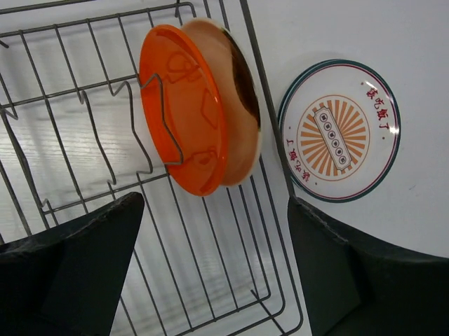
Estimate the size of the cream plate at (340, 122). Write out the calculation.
Actual size ≈ 18.2 cm
Edge pixels: (326, 61), (356, 198)
Size in pixels = √((356 − 326)² + (198 − 61)²) = 140 px
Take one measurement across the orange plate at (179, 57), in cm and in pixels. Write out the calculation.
Actual size ≈ 14.2 cm
Edge pixels: (162, 25), (204, 194)
Size in pixels = √((204 − 162)² + (194 − 25)²) = 174 px
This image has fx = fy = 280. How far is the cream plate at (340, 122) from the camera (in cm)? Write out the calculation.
Distance from the camera = focal length × actual size / size in pixels = 280 × 18.2 / 140 = 36.4 cm
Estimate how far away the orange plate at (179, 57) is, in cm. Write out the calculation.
Distance from the camera = focal length × actual size / size in pixels = 280 × 14.2 / 174 = 22.9 cm
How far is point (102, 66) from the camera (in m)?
0.291
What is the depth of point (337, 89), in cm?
35.2
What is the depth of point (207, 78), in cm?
18.6
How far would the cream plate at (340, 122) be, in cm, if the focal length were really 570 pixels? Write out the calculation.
Distance from the camera = focal length × actual size / size in pixels = 570 × 18.2 / 140 = 74.1 cm
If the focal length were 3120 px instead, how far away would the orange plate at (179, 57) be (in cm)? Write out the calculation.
Distance from the camera = focal length × actual size / size in pixels = 3120 × 14.2 / 174 = 254.6 cm
